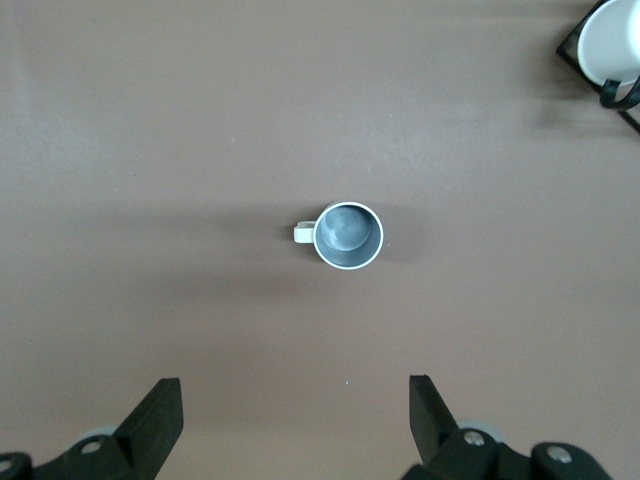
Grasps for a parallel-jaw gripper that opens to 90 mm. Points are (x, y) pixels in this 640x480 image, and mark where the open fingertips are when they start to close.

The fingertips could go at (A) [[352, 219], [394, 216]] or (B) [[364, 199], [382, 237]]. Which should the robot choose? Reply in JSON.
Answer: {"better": "A", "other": "finger_hits_object"}

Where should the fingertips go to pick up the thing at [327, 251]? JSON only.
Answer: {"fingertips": [[317, 257], [386, 235]]}

